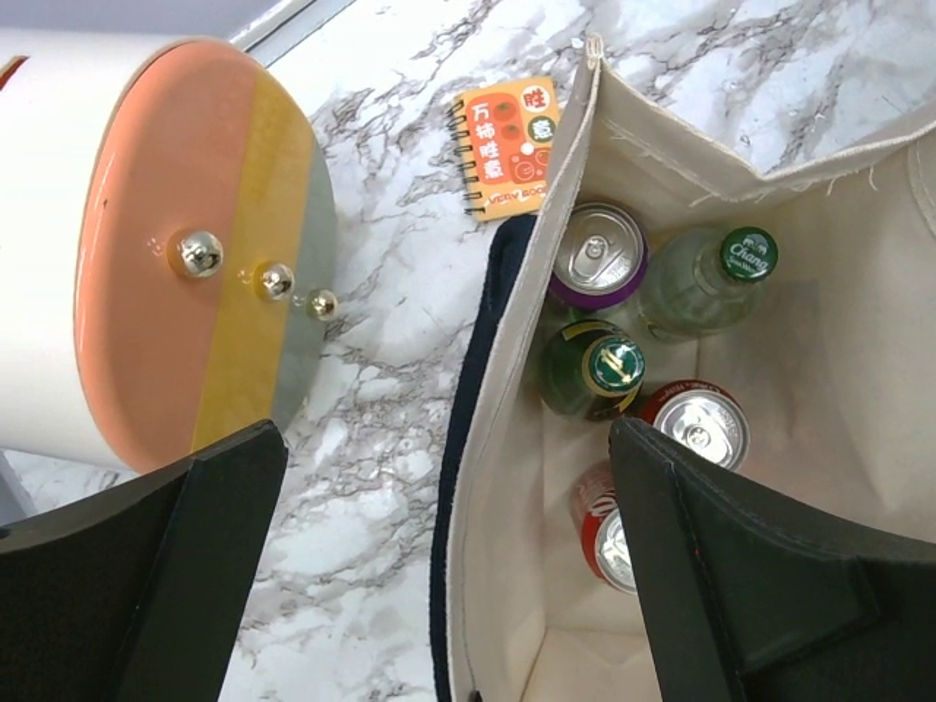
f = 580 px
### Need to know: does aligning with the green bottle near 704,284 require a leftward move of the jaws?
no

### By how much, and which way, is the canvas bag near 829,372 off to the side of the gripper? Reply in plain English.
I need to move sideways to line up with the canvas bag, and the move is 0.190 meters right.

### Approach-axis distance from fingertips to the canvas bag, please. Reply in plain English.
The forward offset of the canvas bag from the gripper's fingertips along the gripper's pointing direction is 0.097 meters.

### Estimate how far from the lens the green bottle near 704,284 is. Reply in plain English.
The distance between the lens and the green bottle near 704,284 is 0.300 meters.

